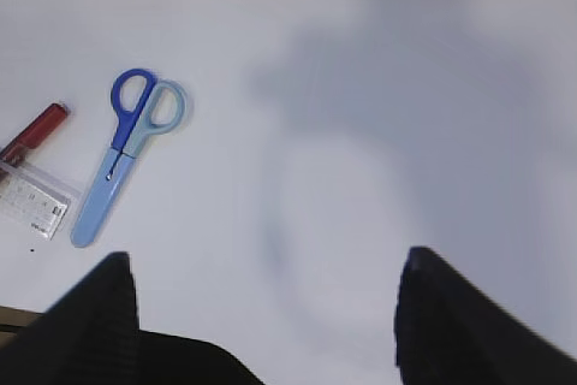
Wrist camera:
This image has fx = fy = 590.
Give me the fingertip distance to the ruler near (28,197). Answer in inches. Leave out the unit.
12.4
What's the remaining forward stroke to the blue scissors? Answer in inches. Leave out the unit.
10.0
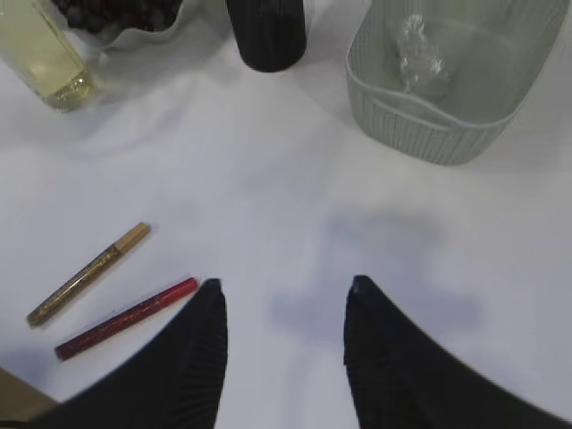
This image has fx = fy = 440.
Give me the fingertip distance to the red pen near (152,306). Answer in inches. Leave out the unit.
11.9
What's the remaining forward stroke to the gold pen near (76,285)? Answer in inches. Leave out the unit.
9.6
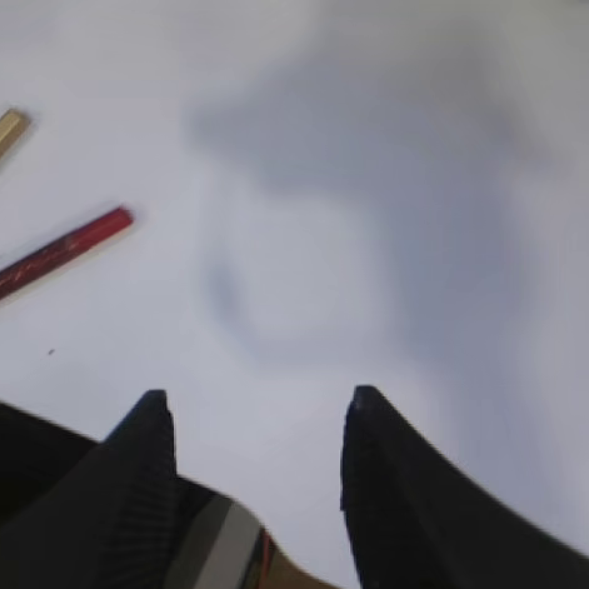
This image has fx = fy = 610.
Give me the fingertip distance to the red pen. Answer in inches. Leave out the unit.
9.8
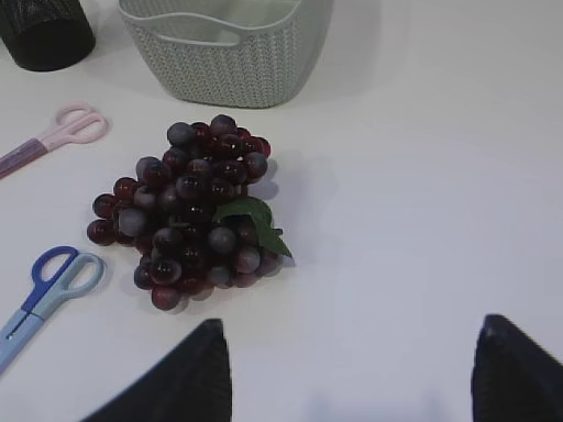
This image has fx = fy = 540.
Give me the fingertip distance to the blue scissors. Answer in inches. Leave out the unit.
12.7
